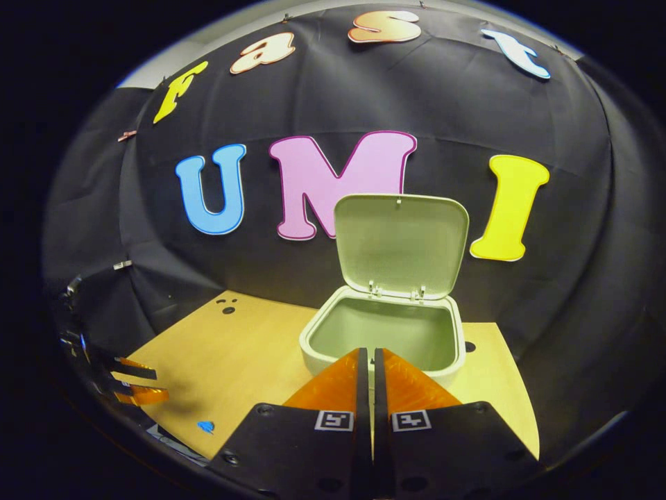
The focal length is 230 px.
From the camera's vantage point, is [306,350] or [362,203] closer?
[306,350]

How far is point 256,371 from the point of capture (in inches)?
18.25

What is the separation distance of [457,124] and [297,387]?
74.2 cm

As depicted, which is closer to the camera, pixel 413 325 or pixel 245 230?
pixel 413 325

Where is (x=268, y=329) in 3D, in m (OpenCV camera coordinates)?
(-0.212, 0.279, 0.649)

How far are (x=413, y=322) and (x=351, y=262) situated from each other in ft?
0.56

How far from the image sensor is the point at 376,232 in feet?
1.09

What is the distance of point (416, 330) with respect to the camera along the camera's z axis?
0.37m

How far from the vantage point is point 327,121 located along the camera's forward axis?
1.420ft

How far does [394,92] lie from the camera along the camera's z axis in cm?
35.8

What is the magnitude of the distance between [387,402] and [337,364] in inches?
1.82

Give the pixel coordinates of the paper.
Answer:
(205, 426)

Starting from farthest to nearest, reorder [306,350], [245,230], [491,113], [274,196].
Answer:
[245,230] > [274,196] > [491,113] > [306,350]

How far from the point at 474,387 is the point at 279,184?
0.72m

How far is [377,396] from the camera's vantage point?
83mm

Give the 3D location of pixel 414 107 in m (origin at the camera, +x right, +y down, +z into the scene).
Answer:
(0.156, -0.351, 0.362)

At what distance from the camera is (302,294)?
710mm

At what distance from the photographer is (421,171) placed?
42.1cm
